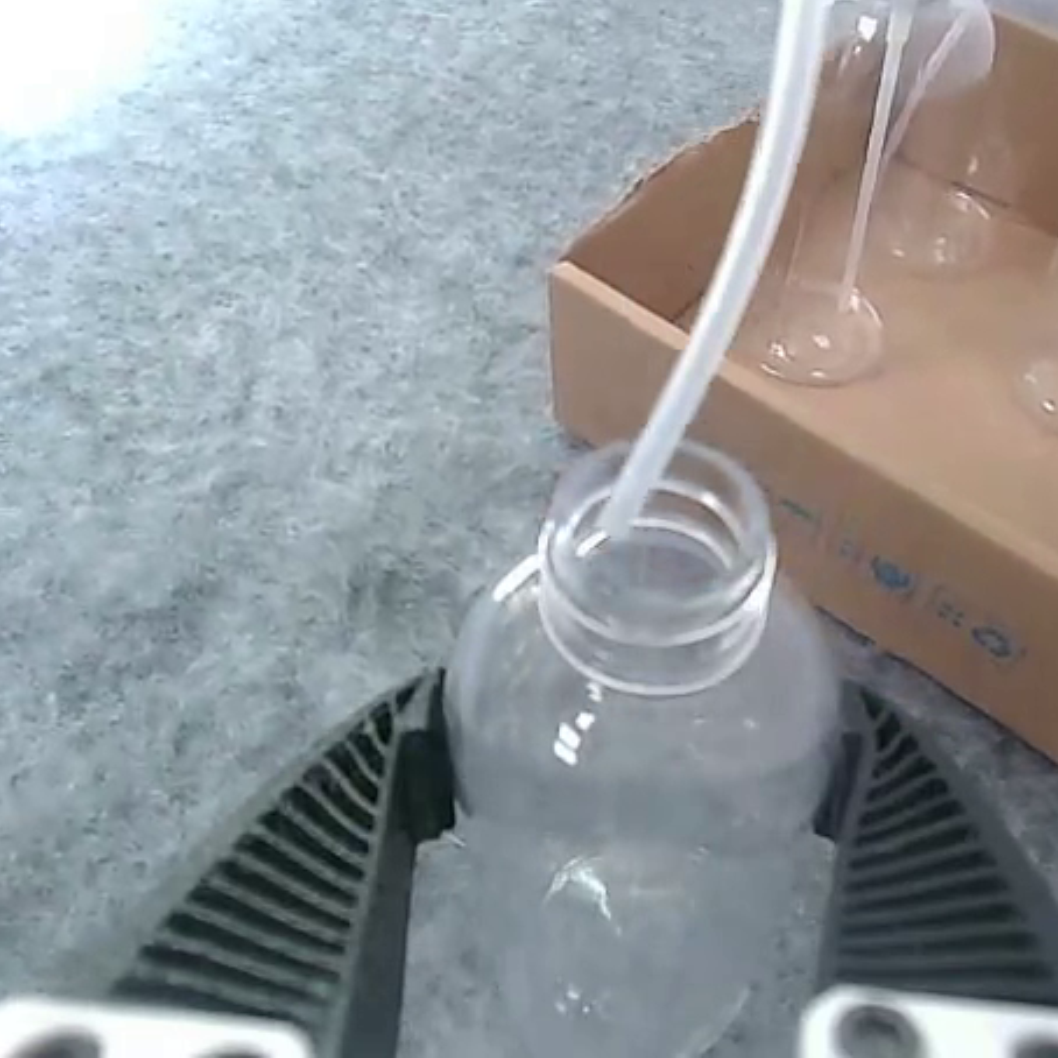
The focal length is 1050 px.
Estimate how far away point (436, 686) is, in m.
0.124
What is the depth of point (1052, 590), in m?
0.185
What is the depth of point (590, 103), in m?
0.356
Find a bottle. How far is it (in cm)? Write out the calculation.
Position in the image: (644, 695)
Endpoints: (454, 757), (832, 745)
Span in pixels = √((832 − 454)² + (757 − 745)²) = 378 px
True span ≈ 4.1 cm
Depth = focal length × true span ÷ span in pixels = 1050 × 4.1 ÷ 378 = 11.4 cm
